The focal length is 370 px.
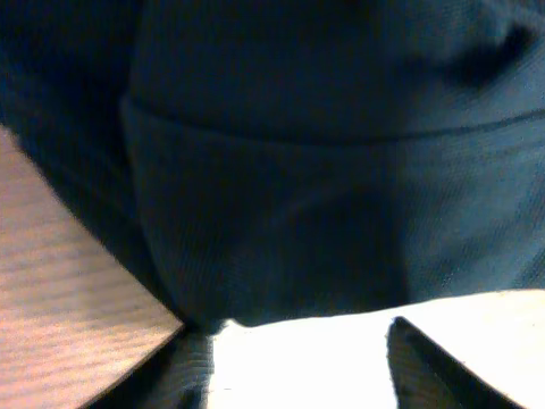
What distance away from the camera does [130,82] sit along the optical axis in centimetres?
7.8

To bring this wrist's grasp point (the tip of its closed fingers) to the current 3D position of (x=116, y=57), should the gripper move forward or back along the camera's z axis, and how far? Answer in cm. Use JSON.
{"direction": "back", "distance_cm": 1.8}

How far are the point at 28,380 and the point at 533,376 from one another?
155 mm

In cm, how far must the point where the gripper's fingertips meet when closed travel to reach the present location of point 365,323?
2.4

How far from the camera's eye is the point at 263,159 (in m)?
0.085

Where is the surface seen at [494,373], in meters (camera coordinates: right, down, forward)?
(0.073, 0.055, 0.115)

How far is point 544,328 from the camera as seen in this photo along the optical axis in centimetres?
11.1

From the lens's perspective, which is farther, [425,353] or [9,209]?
[9,209]

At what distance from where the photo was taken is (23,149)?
8.6 cm

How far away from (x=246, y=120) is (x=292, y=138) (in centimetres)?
1.1

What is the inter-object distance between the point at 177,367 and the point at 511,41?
101 millimetres

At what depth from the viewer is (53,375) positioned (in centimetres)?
10.5

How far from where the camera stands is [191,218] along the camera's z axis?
0.087 metres

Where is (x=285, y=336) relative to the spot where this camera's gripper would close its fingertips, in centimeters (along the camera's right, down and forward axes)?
(-0.2, 0.4, 1.1)

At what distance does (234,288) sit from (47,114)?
2.18 inches

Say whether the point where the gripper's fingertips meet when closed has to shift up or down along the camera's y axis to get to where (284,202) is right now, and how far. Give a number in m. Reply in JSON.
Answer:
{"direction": "up", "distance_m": 0.034}

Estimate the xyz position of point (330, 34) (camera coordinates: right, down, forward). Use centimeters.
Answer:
(1.2, -3.6, 7.7)

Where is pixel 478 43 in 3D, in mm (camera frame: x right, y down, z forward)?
(47, -37, 81)

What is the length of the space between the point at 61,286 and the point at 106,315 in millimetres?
13

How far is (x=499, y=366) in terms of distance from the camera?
0.375 ft

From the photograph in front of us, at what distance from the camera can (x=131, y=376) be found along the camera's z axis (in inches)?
2.55

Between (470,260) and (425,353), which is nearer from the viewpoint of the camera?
(425,353)

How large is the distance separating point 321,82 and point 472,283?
68 millimetres

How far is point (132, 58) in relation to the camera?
7.7cm

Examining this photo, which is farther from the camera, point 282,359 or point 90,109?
point 282,359
